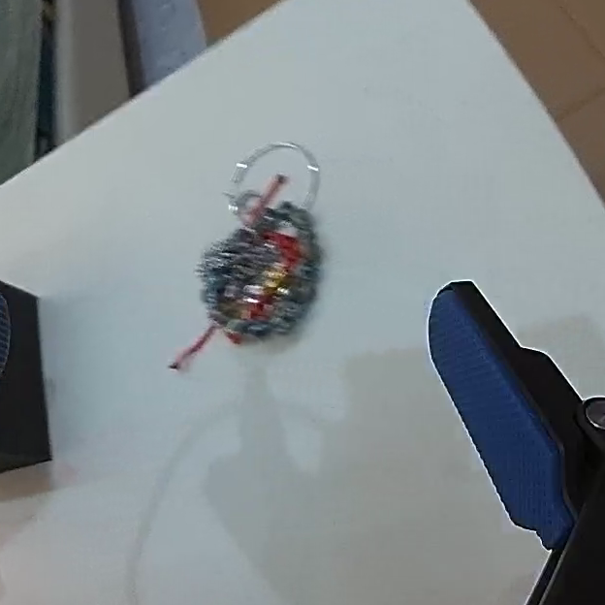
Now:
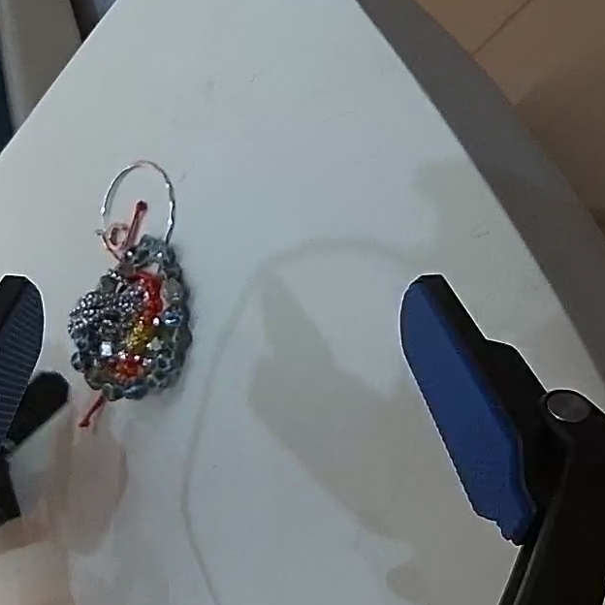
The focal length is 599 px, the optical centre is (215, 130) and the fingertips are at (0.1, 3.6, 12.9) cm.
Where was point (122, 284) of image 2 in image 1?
[256, 239]
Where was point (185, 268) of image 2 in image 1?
[320, 234]
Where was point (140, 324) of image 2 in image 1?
[276, 271]
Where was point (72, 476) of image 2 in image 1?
[138, 417]
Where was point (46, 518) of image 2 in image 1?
[84, 461]
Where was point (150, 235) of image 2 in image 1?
[291, 202]
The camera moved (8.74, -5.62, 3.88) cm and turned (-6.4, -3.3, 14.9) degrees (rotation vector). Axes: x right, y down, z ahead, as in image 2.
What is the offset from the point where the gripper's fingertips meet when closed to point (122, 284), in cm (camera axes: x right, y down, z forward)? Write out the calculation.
In image 1: (256, 239)
Lens distortion: small
Without the rotation = (256, 239) rotated by (6.4, 3.3, -14.9) degrees = (308, 154)
Shift in x = 308 - 122 = 186 px
Pixels from centre = 308 - 215 = 93 px
Depth = (focal length · move right - pixels from centre · move ahead) / shift = (599 · 8.74 - 93 · 3.88) / 186 = (5235.26 - 360.84) / 186 = 4874.42 / 186 = 26.2 cm
Right of the camera ≈ -4.2 cm
Down from the camera ≈ 7.0 cm
Offset = (right, down, depth) - fingertips = (-4.2, 7.0, 26.2) - (0.1, 3.6, 12.9) = (-4.3, 3.4, 13.3) cm
Would the fingertips close on that exact spot? no
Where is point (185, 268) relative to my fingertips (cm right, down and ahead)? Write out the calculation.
In image 1: (320, 234)
Lens distortion: small
Without the rotation = (320, 234) rotated by (6.4, 3.3, -14.9) degrees = (369, 133)
Shift in x = 369 - 185 = 184 px
Pixels from centre = 369 - 215 = 154 px
Depth = (focal length · move right - pixels from centre · move ahead) / shift = (599 · 8.74 - 154 · 3.88) / 184 = (5235.26 - 597.52) / 184 = 4637.74 / 184 = 25.2 cm
Right of the camera = (x - centre x) · depth / focal length = (185 - 215) · 25.2 / 599 = -1.3 cm
Down from the camera = (y - centre y) · depth / focal length = (268 - 130) · 25.2 / 599 = 5.8 cm
Offset = (right, down, depth) - fingertips = (-1.3, 5.8, 25.2) - (0.1, 3.6, 12.9) = (-1.4, 2.2, 12.3) cm
Would the fingertips close on that exact spot? no
